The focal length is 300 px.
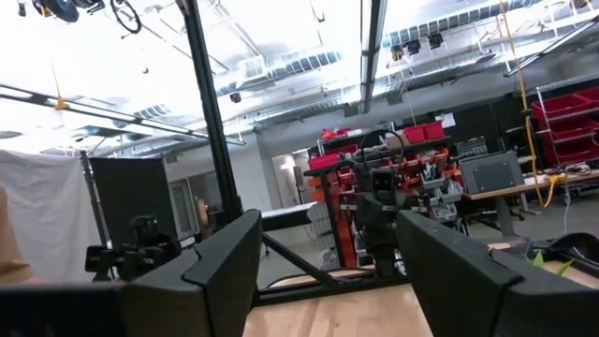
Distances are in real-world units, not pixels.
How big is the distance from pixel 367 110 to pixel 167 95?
3286 millimetres

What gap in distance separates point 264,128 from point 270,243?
5014 millimetres

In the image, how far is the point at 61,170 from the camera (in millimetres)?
2310

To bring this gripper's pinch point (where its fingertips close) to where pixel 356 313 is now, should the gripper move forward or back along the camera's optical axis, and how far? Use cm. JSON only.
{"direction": "forward", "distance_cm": 52.2}

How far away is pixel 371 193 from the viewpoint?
604 mm

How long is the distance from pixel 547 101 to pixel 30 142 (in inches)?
280.85

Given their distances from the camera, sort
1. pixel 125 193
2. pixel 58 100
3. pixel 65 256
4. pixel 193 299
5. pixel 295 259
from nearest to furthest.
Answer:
pixel 193 299
pixel 295 259
pixel 65 256
pixel 125 193
pixel 58 100

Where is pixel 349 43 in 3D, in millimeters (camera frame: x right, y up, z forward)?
(700, 1825, 4363)

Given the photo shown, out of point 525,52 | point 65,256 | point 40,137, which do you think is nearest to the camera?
point 65,256

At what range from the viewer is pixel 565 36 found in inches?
176.74

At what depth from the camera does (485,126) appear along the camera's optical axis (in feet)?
14.874

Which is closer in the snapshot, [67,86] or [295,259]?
[295,259]

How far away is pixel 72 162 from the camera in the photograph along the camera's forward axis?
2.392 metres

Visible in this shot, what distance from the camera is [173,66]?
389.3 centimetres

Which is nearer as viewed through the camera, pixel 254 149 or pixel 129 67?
pixel 129 67

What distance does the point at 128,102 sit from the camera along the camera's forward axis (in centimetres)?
423.6

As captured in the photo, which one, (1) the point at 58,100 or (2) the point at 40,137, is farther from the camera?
(2) the point at 40,137

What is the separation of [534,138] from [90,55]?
5.745 m

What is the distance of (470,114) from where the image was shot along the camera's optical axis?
4635 mm

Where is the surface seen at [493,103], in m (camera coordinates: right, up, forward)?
(2.895, 1.006, 4.530)

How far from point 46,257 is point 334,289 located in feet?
7.395

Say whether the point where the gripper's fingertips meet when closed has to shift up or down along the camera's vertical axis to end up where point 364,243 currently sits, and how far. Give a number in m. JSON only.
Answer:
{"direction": "down", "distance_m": 0.164}

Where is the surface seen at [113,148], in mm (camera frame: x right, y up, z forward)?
(-3099, 365, 5003)

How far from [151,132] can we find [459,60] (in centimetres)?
511.3

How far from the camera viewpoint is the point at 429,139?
2.254 metres

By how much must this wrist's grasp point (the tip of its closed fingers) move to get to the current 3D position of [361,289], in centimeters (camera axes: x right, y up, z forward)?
(13.9, -27.4, 63.4)

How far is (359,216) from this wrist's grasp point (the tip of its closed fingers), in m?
0.502
